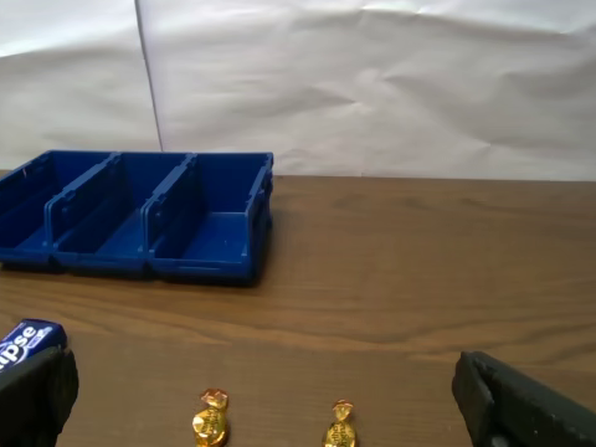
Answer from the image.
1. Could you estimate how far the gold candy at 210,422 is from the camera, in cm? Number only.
26.0
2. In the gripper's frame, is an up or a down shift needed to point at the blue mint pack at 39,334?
down
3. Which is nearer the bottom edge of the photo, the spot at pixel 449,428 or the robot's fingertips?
the spot at pixel 449,428
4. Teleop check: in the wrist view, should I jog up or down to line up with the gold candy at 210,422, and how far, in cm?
down 15.9
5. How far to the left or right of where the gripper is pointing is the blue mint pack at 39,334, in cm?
left 18.3
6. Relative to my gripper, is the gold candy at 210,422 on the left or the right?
left
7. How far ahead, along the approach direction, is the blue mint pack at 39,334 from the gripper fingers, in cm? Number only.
16.1
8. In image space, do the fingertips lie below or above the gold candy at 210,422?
above
